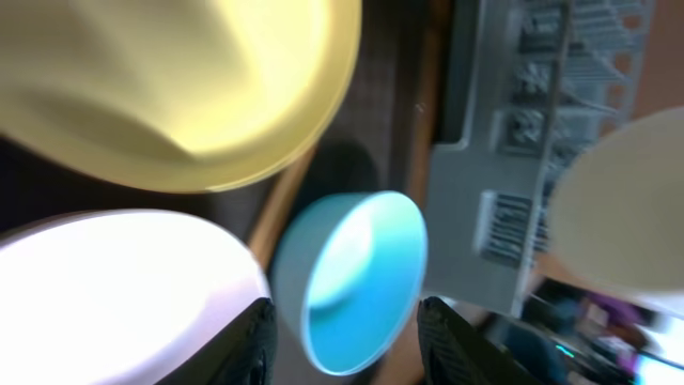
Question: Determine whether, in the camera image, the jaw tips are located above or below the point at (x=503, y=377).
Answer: above

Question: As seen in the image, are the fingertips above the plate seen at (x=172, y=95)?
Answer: no

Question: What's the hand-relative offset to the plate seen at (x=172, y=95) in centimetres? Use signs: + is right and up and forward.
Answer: -7.7, 4.3, 8.9

